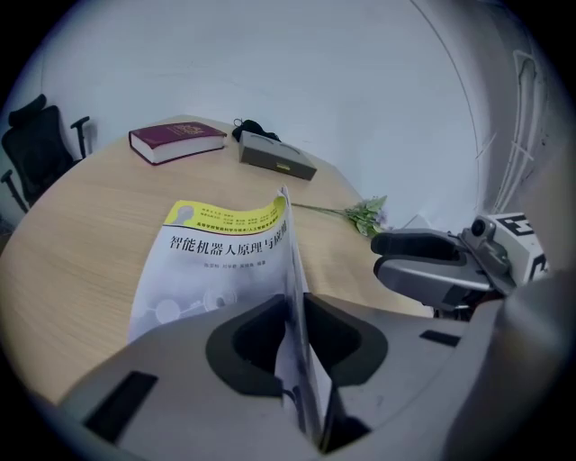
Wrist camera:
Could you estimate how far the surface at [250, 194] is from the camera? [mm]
260 millimeters
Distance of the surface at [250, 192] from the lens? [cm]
26.4 centimeters
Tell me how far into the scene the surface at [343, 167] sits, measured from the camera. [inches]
34.1 inches
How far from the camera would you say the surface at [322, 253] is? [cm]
23.5 centimeters
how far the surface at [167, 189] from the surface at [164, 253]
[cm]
13.5 centimeters
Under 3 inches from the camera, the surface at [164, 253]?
no
